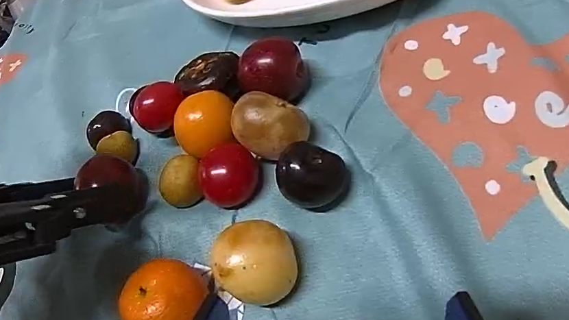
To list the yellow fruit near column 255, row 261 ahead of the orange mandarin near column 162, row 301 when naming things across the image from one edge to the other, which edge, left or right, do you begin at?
right
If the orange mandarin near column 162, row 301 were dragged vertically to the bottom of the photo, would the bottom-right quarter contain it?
no
